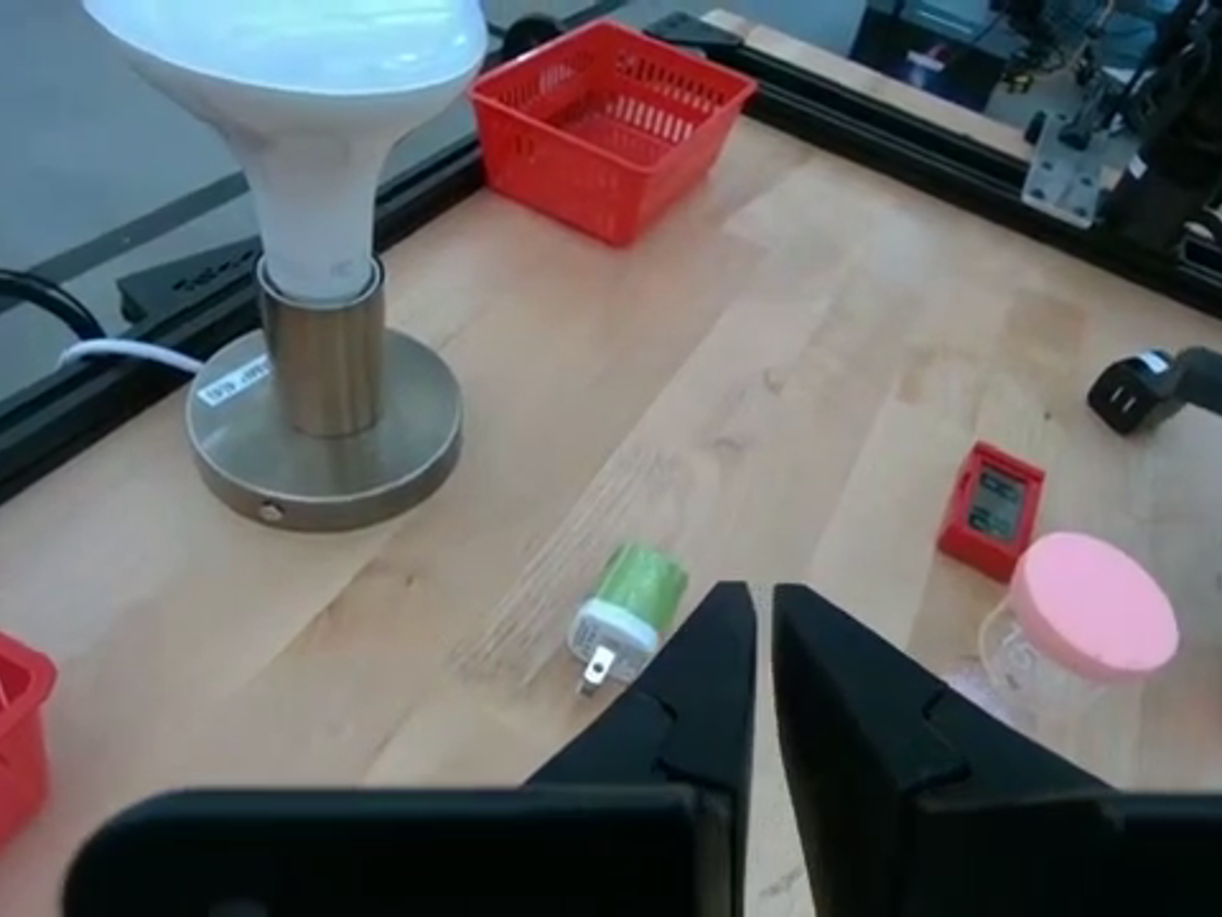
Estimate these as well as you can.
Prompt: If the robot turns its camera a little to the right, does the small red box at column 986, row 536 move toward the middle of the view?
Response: yes

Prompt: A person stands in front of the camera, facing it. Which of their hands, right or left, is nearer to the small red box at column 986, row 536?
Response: left

